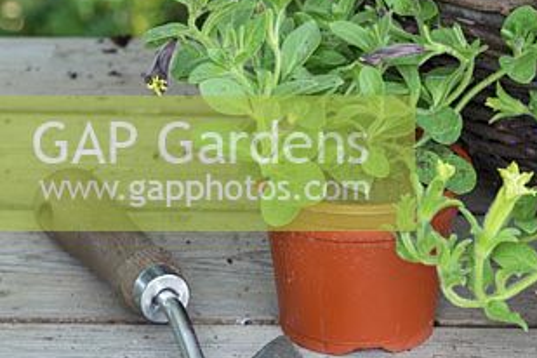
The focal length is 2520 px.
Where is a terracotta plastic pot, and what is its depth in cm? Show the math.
Position in the image: (353, 291)
Edge pixels: (275, 278), (437, 301)
Span in the image = √((437 − 275)² + (301 − 278)²) = 164 px
True span ≈ 9.3 cm
Depth = focal length × true span ÷ span in the image = 2520 × 9.3 ÷ 164 = 142.9 cm
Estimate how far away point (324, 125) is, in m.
1.384
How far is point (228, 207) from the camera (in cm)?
158.5
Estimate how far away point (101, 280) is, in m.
1.517
